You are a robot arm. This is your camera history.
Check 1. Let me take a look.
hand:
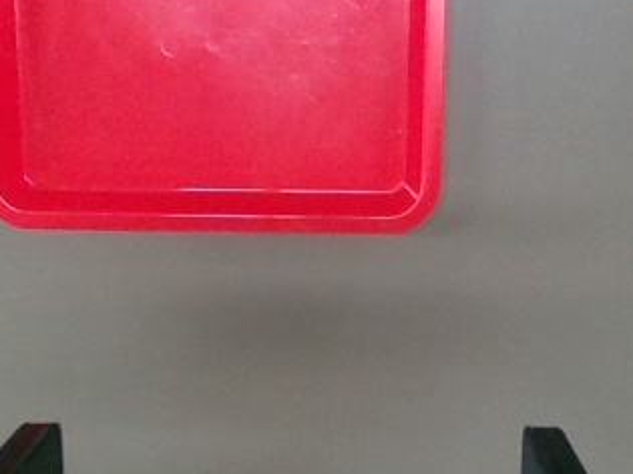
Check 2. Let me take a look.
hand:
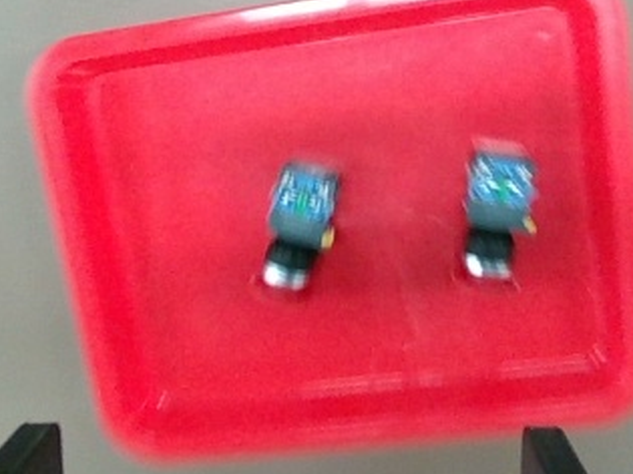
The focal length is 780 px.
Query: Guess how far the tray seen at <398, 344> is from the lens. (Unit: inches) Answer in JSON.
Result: {"result_in": 19.1}
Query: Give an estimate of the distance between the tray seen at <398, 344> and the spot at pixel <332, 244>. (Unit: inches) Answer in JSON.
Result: {"result_in": 2.9}
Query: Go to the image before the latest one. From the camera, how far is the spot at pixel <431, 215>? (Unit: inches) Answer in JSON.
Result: {"result_in": 23.0}
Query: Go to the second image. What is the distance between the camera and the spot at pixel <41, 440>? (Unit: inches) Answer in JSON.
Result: {"result_in": 5.8}
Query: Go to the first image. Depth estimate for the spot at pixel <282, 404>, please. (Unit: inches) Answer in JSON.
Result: {"result_in": 24.9}
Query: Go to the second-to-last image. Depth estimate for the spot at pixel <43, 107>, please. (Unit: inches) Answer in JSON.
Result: {"result_in": 22.5}
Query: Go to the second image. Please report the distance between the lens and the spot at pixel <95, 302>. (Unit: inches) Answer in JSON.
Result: {"result_in": 18.5}
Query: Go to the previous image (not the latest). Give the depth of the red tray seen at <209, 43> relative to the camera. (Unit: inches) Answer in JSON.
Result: {"result_in": 21.8}
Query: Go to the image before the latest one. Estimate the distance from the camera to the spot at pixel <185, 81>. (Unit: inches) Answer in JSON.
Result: {"result_in": 22.1}
